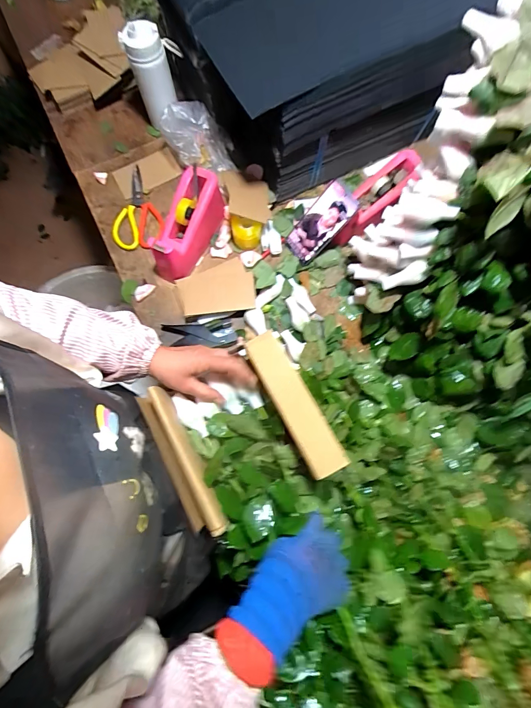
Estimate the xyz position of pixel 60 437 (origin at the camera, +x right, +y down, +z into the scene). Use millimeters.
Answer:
(-163, 66, 272)

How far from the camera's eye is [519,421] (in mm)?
567

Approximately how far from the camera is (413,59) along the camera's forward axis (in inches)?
21.54

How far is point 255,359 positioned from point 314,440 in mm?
138

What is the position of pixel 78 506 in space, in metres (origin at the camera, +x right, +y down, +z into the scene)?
(-0.137, 0.111, 0.252)

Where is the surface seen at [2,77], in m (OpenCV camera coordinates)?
(-1.238, -1.303, 1.562)

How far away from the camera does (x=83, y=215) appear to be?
1644 millimetres

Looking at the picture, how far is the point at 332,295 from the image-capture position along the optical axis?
27.77 inches

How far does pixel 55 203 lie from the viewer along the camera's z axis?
171.4cm

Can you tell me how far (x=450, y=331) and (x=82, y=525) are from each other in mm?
554

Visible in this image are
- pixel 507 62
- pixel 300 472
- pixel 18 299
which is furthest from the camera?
pixel 300 472

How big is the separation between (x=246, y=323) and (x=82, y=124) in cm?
66.1

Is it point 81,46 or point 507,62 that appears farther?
point 81,46

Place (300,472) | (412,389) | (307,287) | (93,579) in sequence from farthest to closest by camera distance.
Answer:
(307,287)
(412,389)
(300,472)
(93,579)

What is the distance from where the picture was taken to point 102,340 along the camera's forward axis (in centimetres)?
47.8

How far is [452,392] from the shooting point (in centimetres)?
58.2

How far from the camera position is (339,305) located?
27.20 inches

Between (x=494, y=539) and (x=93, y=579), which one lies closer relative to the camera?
(x=93, y=579)

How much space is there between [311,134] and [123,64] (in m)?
0.496

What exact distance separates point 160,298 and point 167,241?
11.8 cm

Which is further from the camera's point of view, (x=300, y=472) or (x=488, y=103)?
(x=300, y=472)

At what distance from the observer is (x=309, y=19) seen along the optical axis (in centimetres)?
70.1

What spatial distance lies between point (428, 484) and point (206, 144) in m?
0.791
